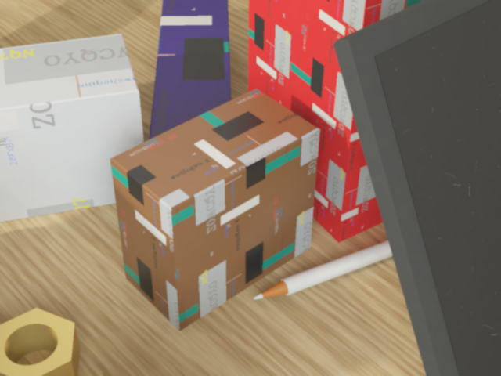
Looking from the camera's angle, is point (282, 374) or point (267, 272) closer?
point (282, 374)

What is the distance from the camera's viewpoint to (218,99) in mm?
499

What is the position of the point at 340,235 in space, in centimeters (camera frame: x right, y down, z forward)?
(5.1, 2.7, 45.5)

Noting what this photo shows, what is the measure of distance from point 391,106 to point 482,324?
98 mm

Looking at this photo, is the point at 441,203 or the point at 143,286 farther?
the point at 143,286

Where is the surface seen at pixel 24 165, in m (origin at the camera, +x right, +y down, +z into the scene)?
(-0.126, -0.012, 0.448)

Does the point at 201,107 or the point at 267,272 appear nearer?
the point at 267,272

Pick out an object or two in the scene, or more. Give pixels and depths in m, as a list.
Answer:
- box [215,204]: 0.374 m

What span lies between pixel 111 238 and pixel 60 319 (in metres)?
0.08

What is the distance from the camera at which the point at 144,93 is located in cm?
57.2

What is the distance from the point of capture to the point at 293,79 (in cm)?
43.8

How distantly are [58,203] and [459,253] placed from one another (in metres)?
0.26

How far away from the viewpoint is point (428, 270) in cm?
29.2

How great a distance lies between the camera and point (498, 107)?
0.31 m

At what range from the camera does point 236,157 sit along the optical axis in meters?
0.38

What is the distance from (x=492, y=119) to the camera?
1.001 ft

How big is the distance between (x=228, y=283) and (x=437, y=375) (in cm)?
14.2

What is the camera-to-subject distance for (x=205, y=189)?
36.5 cm
